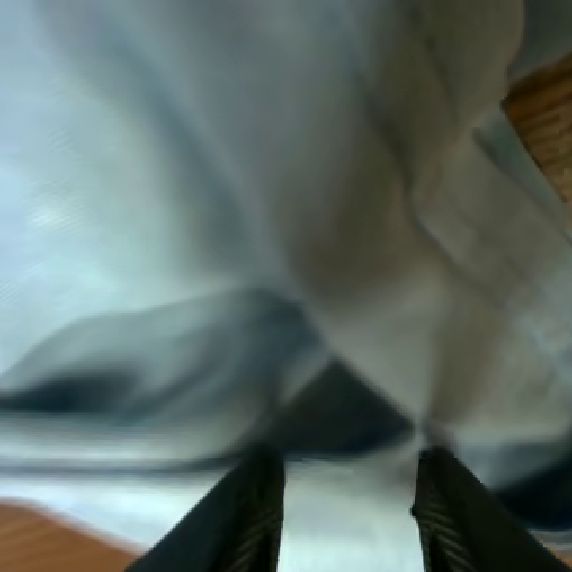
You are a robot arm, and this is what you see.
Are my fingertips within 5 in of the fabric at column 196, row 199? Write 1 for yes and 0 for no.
1
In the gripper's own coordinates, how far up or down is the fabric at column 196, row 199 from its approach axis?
1.9 in up
